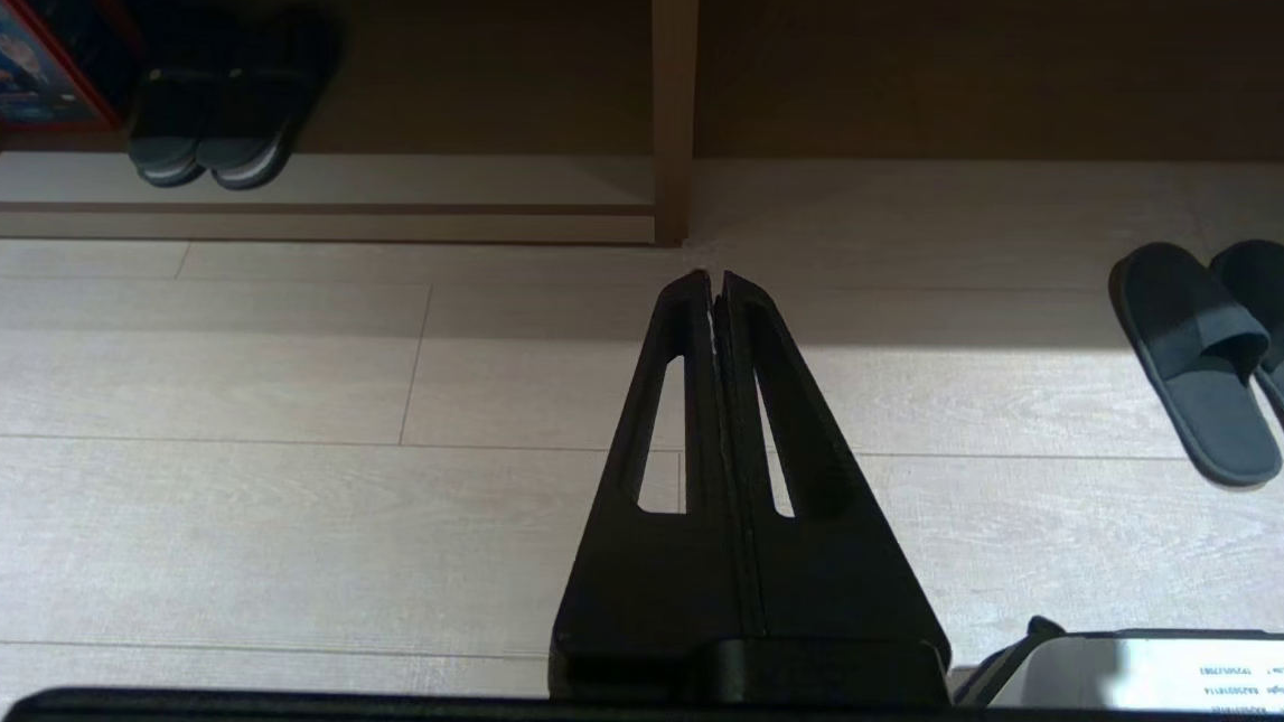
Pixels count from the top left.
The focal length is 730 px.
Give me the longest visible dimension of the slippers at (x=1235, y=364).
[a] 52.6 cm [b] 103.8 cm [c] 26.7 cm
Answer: [c]
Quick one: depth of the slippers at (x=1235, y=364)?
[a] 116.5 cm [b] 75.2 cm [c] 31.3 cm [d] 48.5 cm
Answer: [b]
